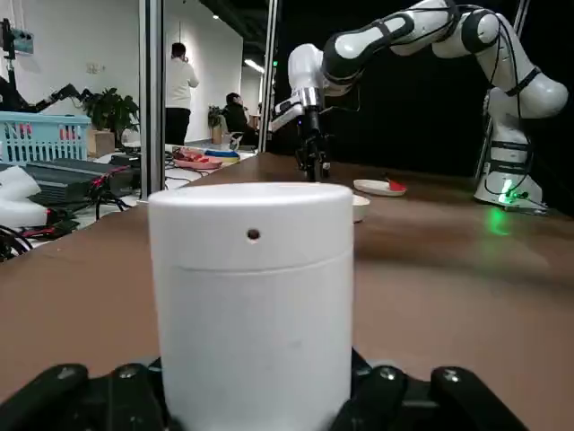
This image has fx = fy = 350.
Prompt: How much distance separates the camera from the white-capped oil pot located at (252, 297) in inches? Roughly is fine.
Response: I'd say 3 inches.

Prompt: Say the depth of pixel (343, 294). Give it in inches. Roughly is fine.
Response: It's about 4 inches away.

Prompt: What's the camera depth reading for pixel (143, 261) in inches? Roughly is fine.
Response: Close to 20 inches.

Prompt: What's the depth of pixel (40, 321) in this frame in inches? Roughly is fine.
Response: 14 inches from the camera.

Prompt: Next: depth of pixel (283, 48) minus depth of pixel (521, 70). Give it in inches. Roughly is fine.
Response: Depth difference is 28 inches.

